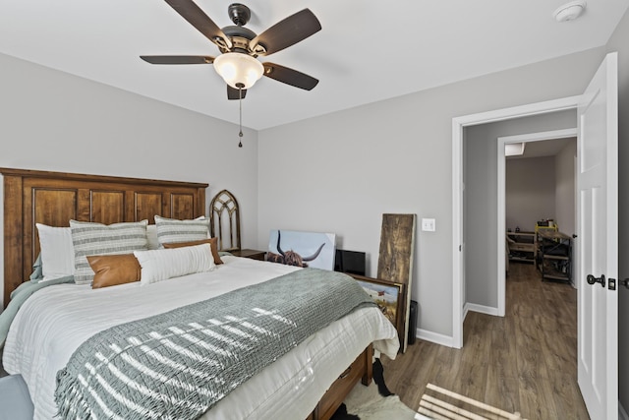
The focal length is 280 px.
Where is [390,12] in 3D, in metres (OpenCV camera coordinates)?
(0.46, -1.20, 1.69)

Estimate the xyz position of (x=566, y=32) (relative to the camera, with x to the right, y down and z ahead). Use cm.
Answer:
(171, -120, 190)

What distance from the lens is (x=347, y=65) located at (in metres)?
2.32

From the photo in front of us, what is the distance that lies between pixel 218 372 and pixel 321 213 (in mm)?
2653

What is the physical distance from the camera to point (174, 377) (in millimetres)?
948

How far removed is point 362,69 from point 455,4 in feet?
2.84

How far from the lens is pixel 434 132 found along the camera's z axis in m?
2.76

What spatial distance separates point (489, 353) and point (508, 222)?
5416 mm

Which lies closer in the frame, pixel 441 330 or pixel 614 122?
pixel 614 122

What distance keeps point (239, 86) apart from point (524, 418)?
8.96 ft

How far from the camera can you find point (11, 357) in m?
1.70

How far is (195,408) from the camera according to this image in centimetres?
93

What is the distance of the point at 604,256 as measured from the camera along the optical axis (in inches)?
58.4

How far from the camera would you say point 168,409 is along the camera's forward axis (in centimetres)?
88

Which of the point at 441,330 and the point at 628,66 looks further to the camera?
the point at 441,330

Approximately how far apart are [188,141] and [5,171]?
1572mm

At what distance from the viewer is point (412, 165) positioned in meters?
2.90

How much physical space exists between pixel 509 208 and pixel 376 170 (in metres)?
5.53

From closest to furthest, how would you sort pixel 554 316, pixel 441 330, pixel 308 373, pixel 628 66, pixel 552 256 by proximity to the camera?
pixel 308 373 < pixel 628 66 < pixel 441 330 < pixel 554 316 < pixel 552 256

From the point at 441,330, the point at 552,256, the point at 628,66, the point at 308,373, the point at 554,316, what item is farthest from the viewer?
the point at 552,256

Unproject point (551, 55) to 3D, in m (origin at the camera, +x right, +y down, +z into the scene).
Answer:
(1.85, -1.20, 2.18)

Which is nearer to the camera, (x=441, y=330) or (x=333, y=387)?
(x=333, y=387)

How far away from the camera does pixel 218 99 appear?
3047 mm
